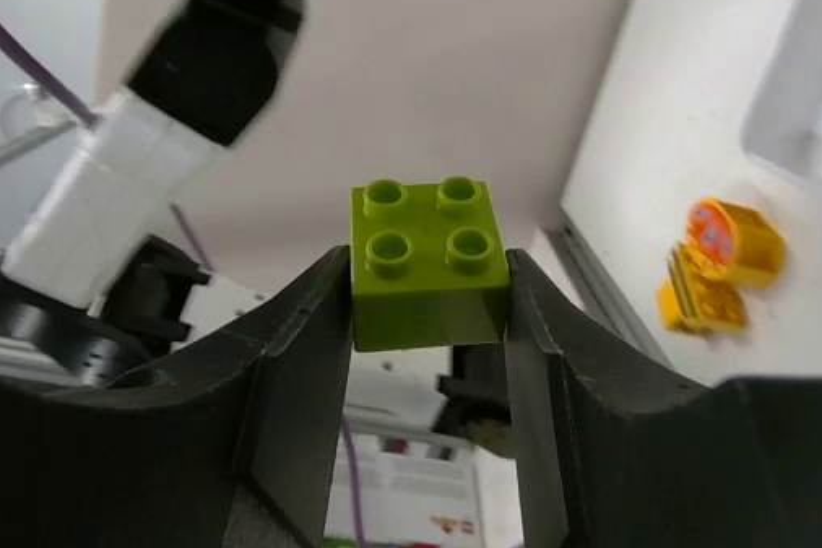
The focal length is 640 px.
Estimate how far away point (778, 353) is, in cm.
35.7
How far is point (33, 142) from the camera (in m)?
1.254
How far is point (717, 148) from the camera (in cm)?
46.7
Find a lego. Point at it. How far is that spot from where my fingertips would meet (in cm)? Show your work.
Where the fingertips would meet: pixel (429, 262), depth ≈ 14.9 cm
Lego: pixel (431, 270), depth ≈ 12.7 cm
Forward = object depth - fingertip depth = 12.7 - 14.9 = -2.2 cm
Right of the fingertips ≈ 0.1 cm
Down from the fingertips ≈ -0.1 cm
Distance = √(forward² + right² + down²) = √((-2.2)² + 0.1² + (-0.1)²) = 2.2 cm
